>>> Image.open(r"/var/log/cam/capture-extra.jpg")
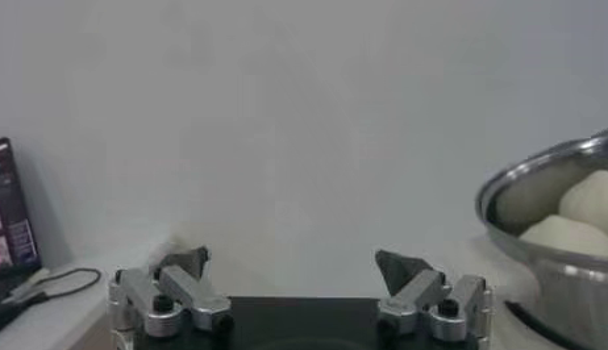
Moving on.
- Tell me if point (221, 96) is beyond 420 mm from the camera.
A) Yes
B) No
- A
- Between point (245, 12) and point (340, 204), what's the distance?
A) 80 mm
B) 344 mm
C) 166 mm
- B
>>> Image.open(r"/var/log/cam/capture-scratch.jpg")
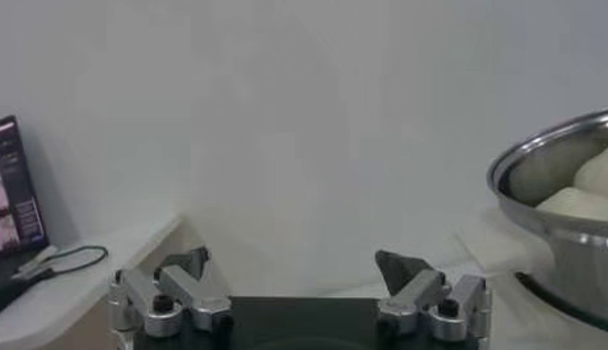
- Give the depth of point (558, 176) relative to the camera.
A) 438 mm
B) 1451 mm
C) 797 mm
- A
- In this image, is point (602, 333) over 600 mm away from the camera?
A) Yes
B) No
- B
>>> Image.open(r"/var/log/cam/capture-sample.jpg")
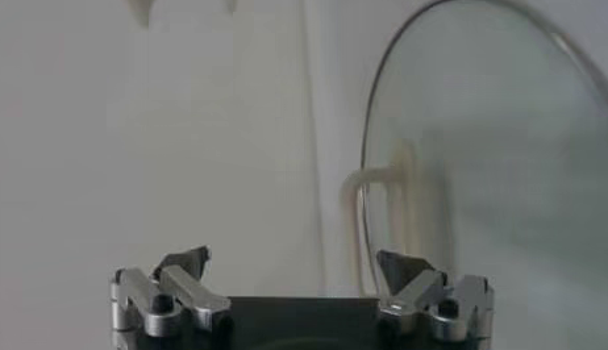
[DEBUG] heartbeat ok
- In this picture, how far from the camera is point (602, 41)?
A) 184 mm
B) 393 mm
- A
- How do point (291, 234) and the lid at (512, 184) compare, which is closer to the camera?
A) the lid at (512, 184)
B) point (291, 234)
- A
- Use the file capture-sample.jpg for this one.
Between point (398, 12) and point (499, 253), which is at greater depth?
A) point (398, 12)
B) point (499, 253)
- A
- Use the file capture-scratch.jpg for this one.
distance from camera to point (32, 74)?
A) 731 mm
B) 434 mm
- A
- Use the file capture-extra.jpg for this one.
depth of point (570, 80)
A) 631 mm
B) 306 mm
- A
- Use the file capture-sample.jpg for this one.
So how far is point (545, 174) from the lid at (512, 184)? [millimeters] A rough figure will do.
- 24 mm
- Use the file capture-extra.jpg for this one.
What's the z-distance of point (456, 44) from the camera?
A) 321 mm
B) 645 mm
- B
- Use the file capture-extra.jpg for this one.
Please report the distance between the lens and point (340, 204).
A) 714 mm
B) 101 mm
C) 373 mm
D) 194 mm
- A
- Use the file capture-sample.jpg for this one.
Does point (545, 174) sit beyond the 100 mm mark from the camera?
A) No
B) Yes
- B
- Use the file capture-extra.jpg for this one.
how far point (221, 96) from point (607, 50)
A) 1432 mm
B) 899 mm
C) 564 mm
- C
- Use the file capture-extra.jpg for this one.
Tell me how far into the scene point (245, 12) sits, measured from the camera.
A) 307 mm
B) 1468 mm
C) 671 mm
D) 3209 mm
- C
